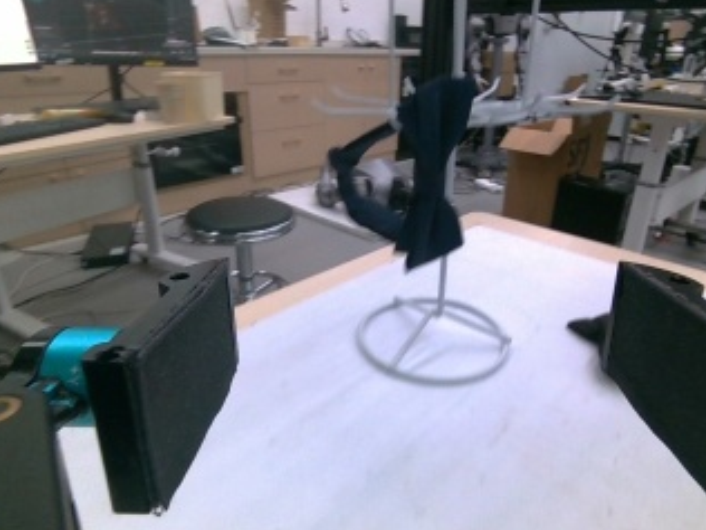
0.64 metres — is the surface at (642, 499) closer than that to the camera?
Yes
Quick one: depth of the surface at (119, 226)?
Approximately 2.34 metres
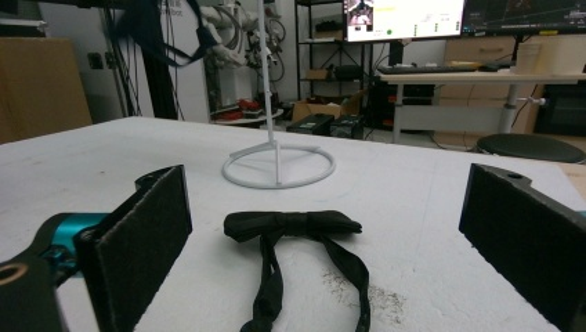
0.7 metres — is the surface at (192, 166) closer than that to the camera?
Yes
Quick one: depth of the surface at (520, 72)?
Approximately 1.25 metres
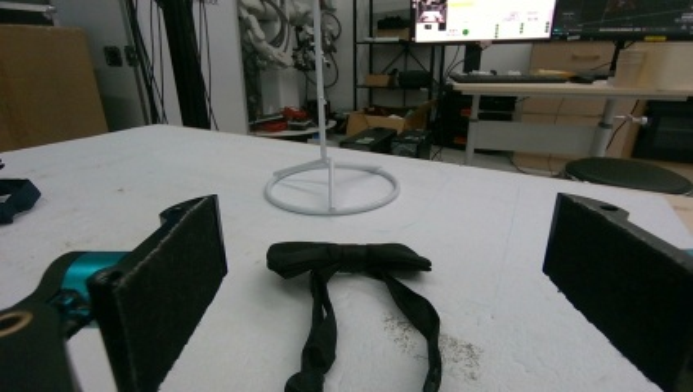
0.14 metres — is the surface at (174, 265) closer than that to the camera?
Yes
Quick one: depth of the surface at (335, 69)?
Approximately 3.43 metres
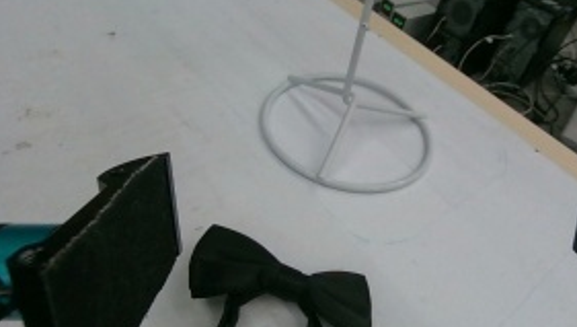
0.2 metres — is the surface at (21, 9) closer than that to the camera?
No
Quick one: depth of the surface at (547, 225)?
Approximately 0.31 metres
